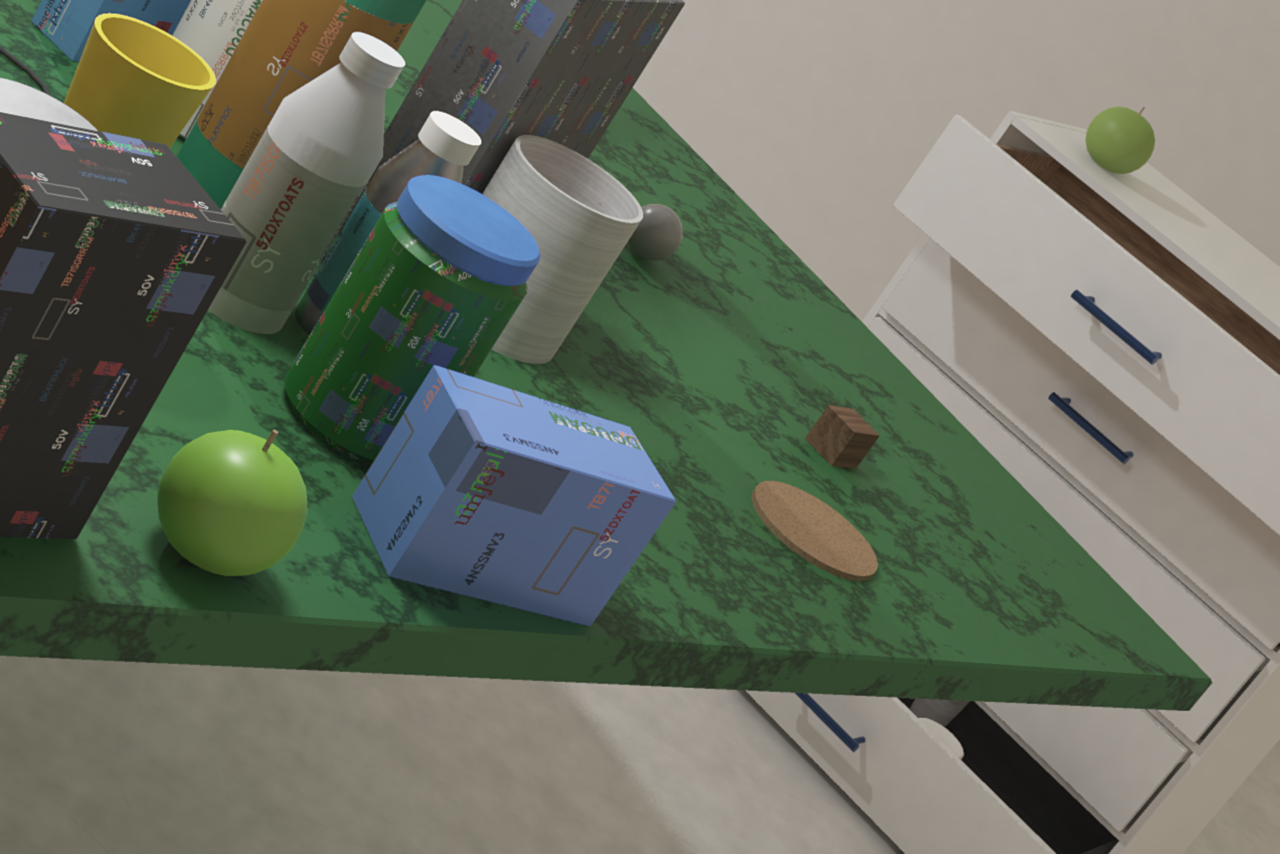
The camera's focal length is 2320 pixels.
The cube at (842, 437) is how far from the spot at pixel (314, 289)? I need it in cm. Tell me briefly.
Estimated: 41.4cm.
Going by depth from the camera, is the box at (511, 498) the nearer one relative to the cube at (842, 437)? (yes/no)
Yes
How much distance separates the camera from the mug at (560, 238)? I need it in cm. Tell me briefly.
Close to 132.2cm.
The spot at pixel (876, 105) further away than the spot at pixel (243, 517)? (yes/no)
Yes
Depth reading at the bottle at (305, 184)? I need it in cm. Tell me briefly.
It's 115.7cm away.
So how far away from us is the spot at pixel (438, 485) in this picture? I need it in cm. Tell me briefly.
The spot at pixel (438, 485) sits about 104.8cm away.
Guess how far the spot at pixel (468, 446) is from the lens. I need it in cm. Tell me briefly.
It's 103.6cm away.
What is the distance between the bottle at (305, 184) and the box at (511, 498), measured point to point? I need it in cm. Tell me briefly.
Estimated: 21.0cm.
